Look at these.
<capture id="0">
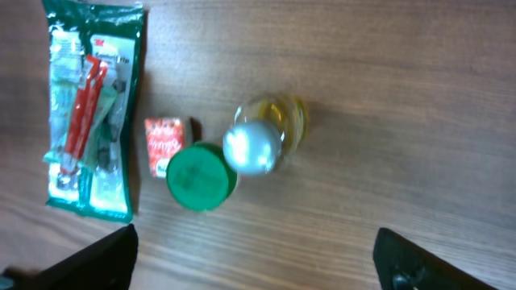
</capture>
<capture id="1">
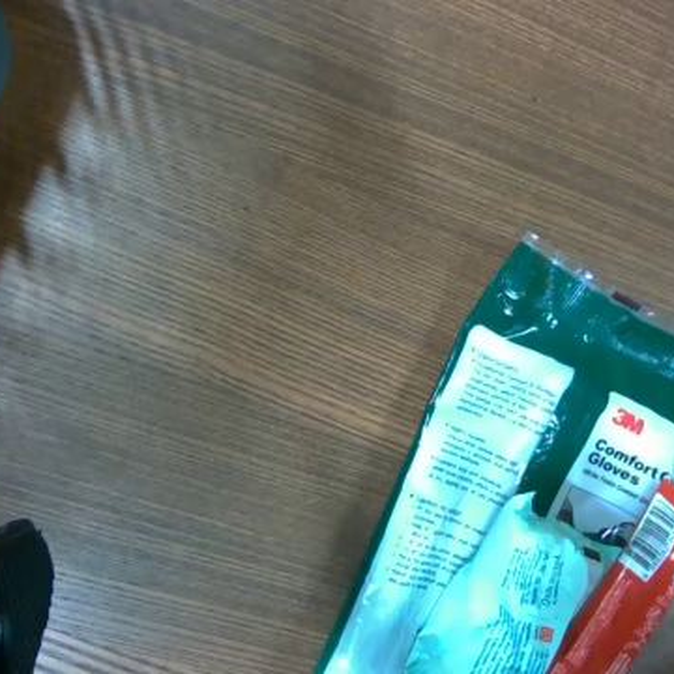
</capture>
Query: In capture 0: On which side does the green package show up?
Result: left
